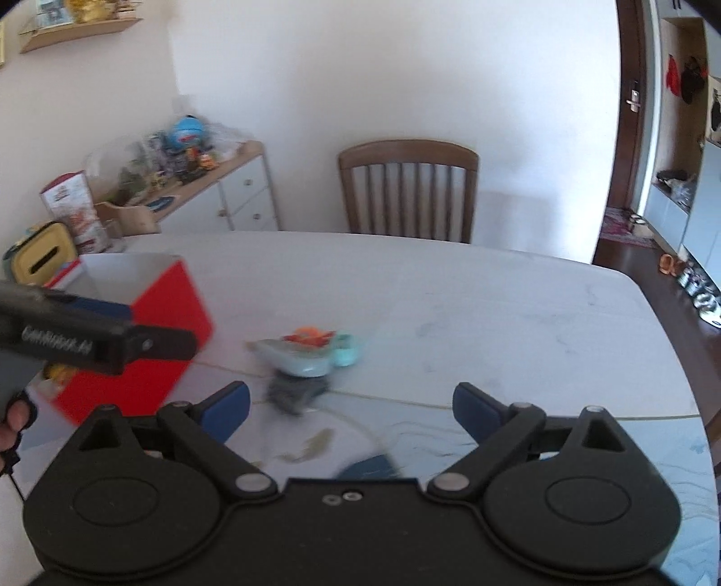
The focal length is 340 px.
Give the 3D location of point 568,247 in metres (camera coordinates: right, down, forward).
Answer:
(0.834, -0.235, 1.097)

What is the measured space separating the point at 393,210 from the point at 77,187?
38.81 inches

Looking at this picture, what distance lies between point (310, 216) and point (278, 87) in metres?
0.530

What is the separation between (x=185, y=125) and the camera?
101.9 centimetres

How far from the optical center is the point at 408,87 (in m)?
0.901

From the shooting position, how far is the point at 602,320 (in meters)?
0.336

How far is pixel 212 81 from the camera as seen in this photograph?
39.16 inches

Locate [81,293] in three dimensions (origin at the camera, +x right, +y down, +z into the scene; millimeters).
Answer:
(-451, -25, 419)

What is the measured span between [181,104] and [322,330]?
1260mm

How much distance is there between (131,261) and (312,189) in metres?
0.947

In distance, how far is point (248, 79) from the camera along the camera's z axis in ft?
3.201

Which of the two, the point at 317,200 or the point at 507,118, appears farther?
the point at 317,200

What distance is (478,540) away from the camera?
42 mm

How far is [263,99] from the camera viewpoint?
1.023m

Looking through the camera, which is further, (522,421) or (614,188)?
(614,188)

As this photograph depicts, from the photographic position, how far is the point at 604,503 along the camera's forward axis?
0.134 ft
